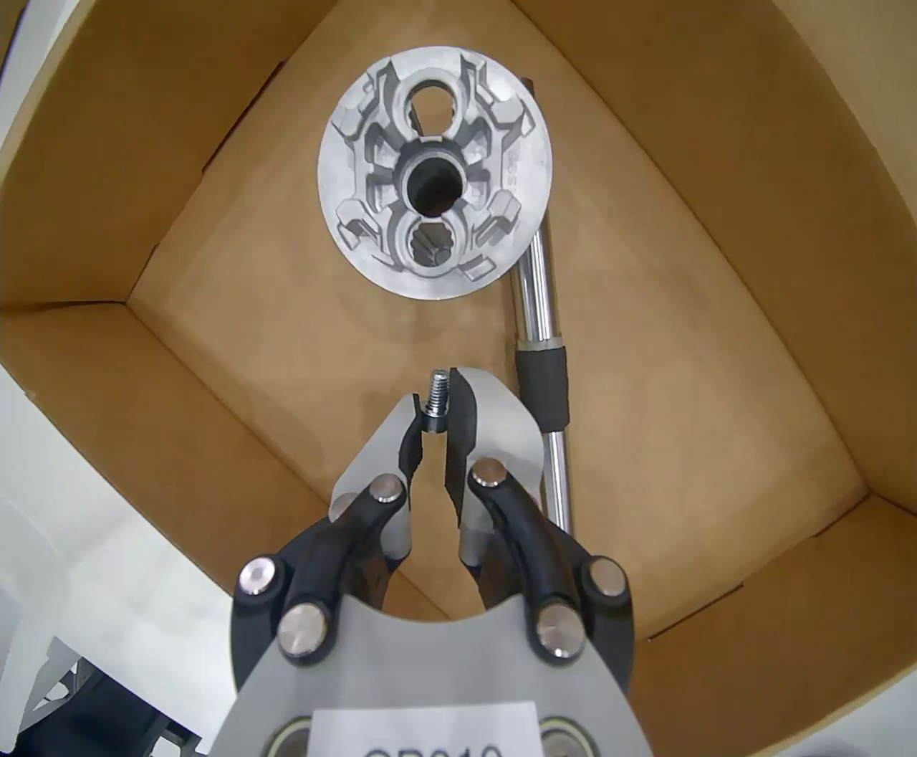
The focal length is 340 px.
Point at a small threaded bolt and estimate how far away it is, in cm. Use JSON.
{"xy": [433, 403], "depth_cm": 12.0}
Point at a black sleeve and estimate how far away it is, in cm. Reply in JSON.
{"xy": [544, 366], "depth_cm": 13.1}
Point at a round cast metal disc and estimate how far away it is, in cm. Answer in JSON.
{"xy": [436, 189], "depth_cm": 9.1}
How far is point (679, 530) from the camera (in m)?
0.156
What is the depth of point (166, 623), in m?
0.216
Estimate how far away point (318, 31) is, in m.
0.123
